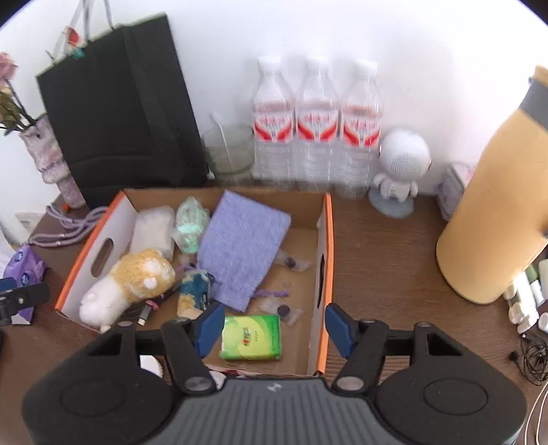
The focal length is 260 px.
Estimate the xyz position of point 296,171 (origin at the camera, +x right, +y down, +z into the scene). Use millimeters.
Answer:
(35, -82, 405)

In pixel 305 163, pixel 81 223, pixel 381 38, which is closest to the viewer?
pixel 381 38

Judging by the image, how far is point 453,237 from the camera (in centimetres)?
28.8

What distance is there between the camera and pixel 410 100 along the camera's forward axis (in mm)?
321

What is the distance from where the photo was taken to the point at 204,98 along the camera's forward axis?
1.252 feet

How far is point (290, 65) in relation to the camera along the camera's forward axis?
32.1 cm

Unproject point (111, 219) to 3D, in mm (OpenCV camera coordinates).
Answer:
(-255, -10, 349)

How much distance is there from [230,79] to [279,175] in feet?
0.58

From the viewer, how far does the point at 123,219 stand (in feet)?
1.24

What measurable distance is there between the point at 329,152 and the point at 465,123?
0.24m

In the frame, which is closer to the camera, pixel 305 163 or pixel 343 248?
pixel 343 248

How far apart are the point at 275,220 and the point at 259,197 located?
40mm

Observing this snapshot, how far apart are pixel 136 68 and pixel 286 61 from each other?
0.20 m

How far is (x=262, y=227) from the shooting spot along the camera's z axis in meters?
0.33

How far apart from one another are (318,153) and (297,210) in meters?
0.09

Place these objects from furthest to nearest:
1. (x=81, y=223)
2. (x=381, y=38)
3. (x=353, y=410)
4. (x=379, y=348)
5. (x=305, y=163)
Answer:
(x=81, y=223) > (x=305, y=163) > (x=381, y=38) > (x=379, y=348) > (x=353, y=410)

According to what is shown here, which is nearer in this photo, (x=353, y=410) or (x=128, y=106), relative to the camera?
(x=353, y=410)

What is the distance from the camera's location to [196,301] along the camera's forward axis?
0.28 m

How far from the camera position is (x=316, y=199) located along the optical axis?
1.110ft

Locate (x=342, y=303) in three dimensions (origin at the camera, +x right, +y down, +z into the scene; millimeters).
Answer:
(84, 98, 297)

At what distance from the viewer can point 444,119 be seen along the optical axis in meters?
0.33

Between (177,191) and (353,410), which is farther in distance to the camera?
(177,191)

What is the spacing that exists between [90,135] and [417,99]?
51.3cm
